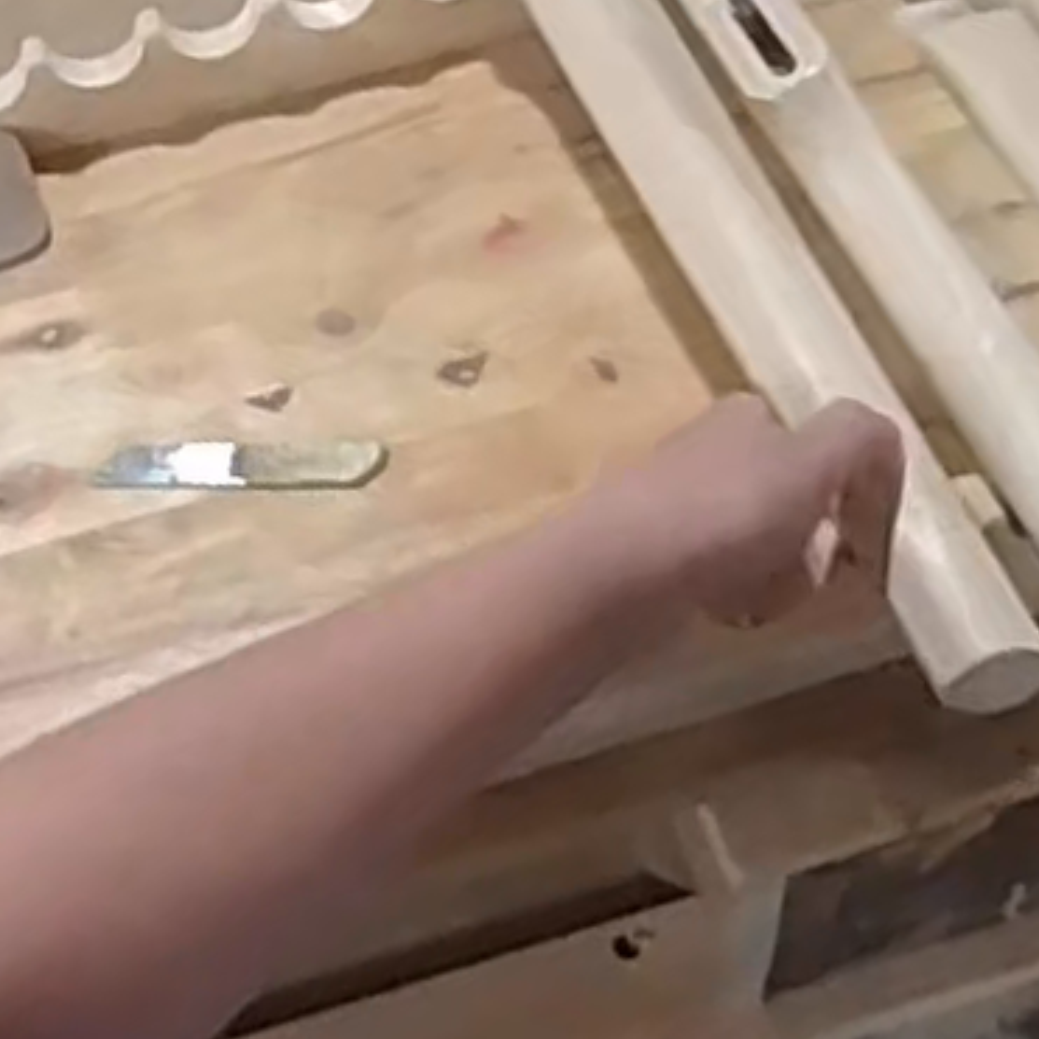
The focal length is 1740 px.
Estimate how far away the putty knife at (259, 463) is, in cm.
63.2
